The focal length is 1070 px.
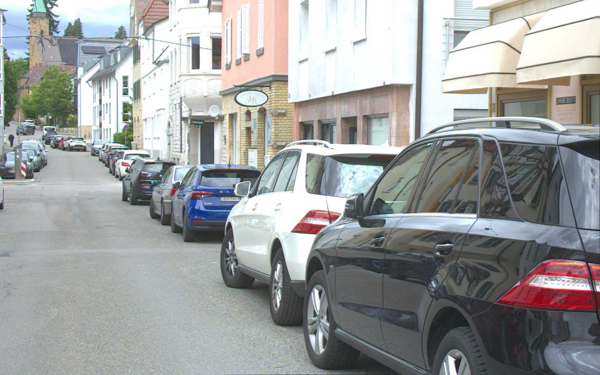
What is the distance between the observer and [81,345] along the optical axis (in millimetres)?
8986

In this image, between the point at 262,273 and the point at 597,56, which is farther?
the point at 262,273

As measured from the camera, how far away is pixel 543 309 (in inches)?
177

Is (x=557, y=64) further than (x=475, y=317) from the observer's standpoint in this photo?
Yes

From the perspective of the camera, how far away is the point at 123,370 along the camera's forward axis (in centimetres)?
794

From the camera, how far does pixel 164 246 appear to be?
61.3ft

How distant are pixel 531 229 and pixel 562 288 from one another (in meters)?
0.34

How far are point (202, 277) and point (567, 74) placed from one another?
18.2 feet

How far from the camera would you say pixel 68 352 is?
867cm

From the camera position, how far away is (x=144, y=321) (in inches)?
409

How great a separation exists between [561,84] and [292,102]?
759 inches

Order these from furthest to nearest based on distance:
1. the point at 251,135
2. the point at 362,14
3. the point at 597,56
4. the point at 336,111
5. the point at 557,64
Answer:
the point at 251,135 → the point at 336,111 → the point at 362,14 → the point at 557,64 → the point at 597,56

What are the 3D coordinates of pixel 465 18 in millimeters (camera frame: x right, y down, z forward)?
(3059, -2990, 19556)

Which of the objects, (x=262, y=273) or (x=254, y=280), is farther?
(x=254, y=280)

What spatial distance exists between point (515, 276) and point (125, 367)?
4282 mm

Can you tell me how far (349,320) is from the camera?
732 centimetres

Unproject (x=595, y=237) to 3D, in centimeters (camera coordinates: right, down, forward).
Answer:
(125, 22, 449)

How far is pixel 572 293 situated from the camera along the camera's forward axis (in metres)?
4.36

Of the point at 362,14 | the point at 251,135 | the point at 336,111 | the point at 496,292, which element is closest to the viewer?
the point at 496,292

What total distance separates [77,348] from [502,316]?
5024 millimetres

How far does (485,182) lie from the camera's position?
5.41 m

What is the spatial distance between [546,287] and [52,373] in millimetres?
4448

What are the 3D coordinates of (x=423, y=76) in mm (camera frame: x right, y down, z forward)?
(2280, -1937, 19485)
